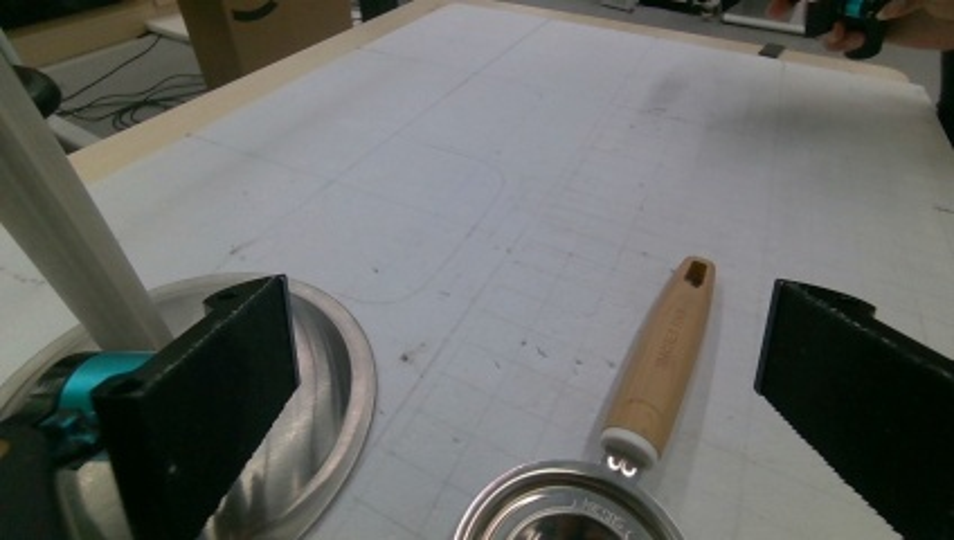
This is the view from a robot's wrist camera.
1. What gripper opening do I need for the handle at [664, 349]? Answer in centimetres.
2.4 cm.
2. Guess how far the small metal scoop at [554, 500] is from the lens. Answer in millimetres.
163 mm.
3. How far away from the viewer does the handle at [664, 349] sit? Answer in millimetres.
195 mm.
